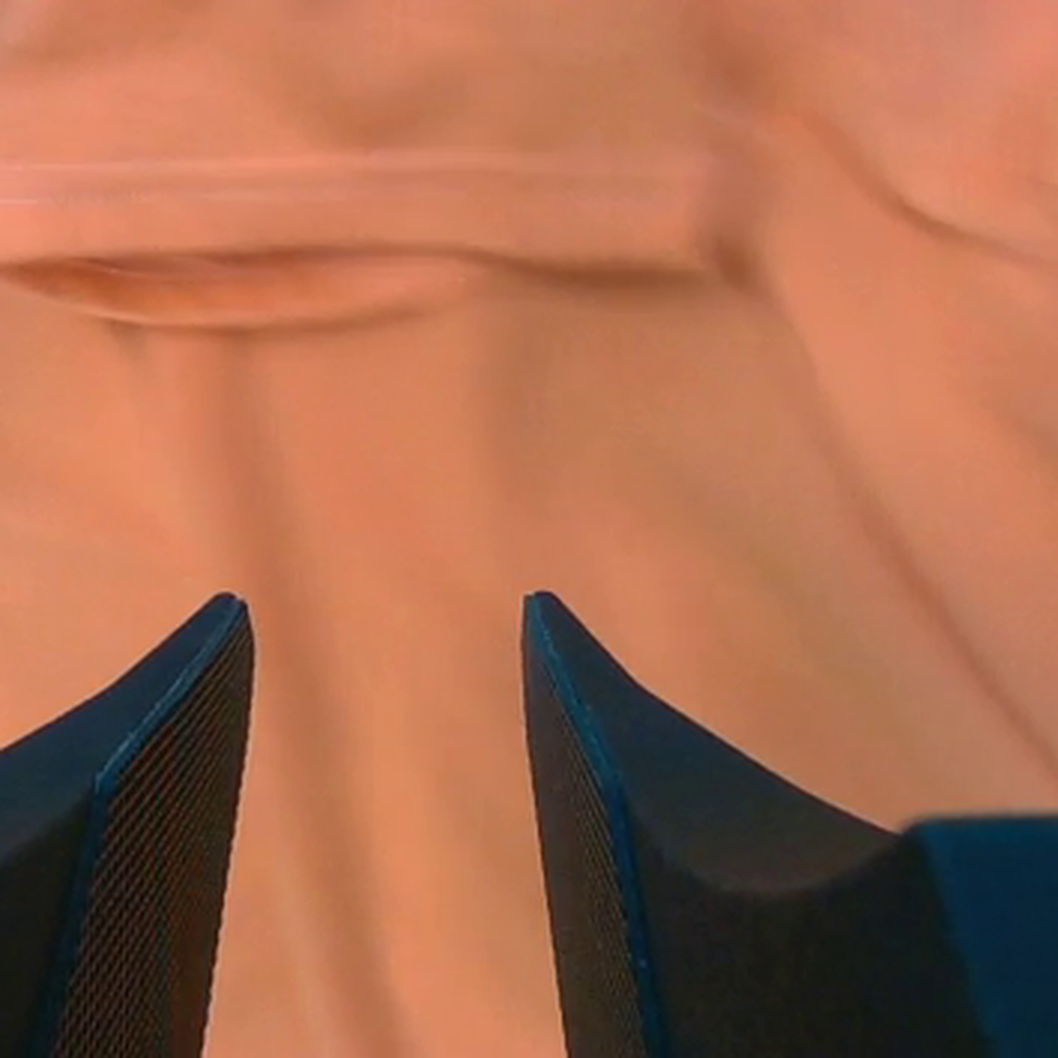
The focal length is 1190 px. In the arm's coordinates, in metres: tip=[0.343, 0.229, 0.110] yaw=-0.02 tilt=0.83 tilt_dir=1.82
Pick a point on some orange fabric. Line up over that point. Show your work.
Orange fabric: pixel (482, 174)
Where the gripper would land: (523, 534)
Offset right in the picture ≈ -0.007 m
Offset up in the picture ≈ 0.069 m
Picture right, in the arm's axes = (cos(yaw), sin(yaw)) = (cos(-0.02), sin(-0.02)) = (1.000, -0.020)
Picture up, in the arm's axes = (-sin(yaw), cos(yaw)) = (0.020, 1.000)
Move = offset right × picture right + offset up × picture up = -0.007 × (1.000, -0.020) + 0.069 × (0.020, 1.000) = (-0.006, 0.069) m
Goal = tip + move = (0.343, 0.229) + (-0.006, 0.069) = (0.337, 0.298) m
Length of the move = √((-0.006)² + 0.069²) = 0.069 m
Lined up to begin with (within 0.02 m)? 0.069 ≥ 0.02, so no
